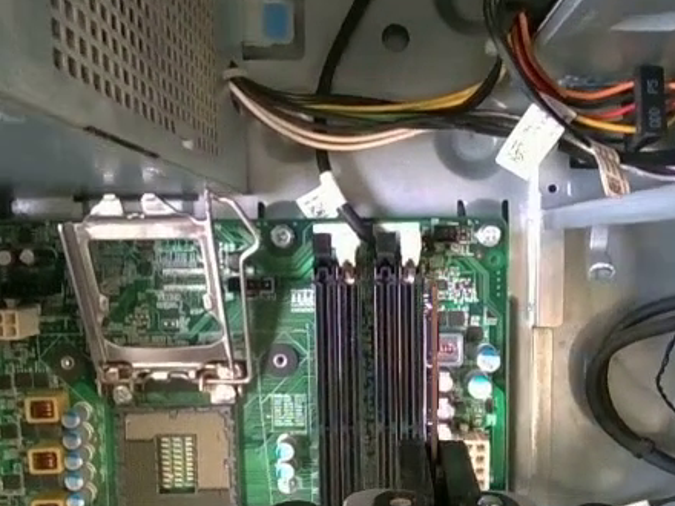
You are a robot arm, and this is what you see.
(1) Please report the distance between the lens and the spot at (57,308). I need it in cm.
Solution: 21.8 cm
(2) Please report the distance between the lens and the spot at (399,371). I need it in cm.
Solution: 20.6 cm
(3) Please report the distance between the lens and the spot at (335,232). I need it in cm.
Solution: 20.5 cm
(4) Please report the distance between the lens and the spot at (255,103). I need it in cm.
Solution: 20.1 cm
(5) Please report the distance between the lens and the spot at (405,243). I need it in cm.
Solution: 19.5 cm
